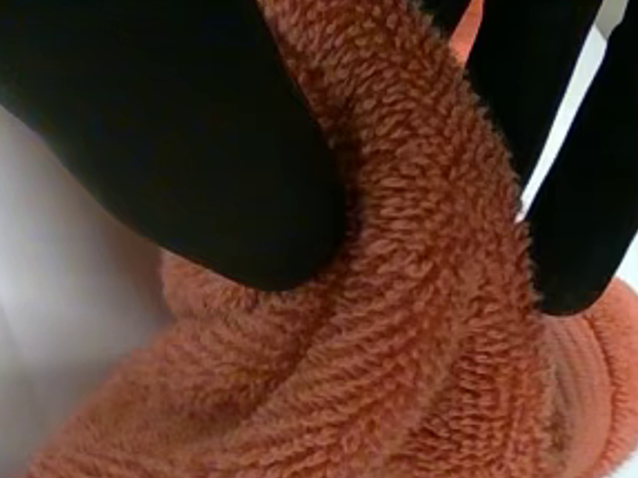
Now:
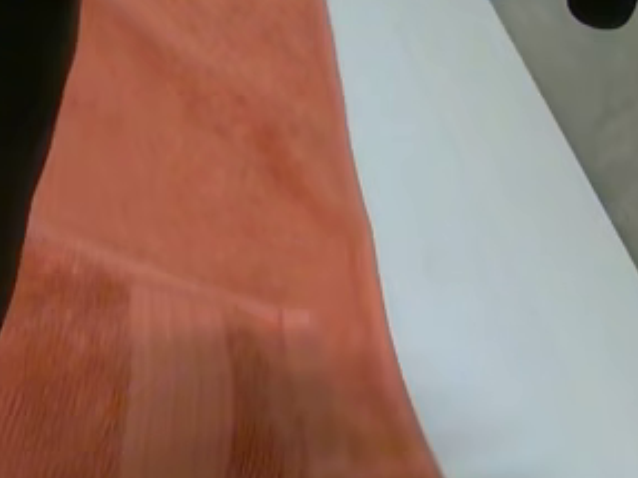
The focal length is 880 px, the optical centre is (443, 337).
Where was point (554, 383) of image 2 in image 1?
out of view
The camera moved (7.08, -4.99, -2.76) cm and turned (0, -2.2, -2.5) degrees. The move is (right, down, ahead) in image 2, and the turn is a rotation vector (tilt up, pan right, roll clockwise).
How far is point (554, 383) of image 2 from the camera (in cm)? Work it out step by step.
In image 1: out of view, so can't triangulate
Depth by eye ≈ 48.4 cm
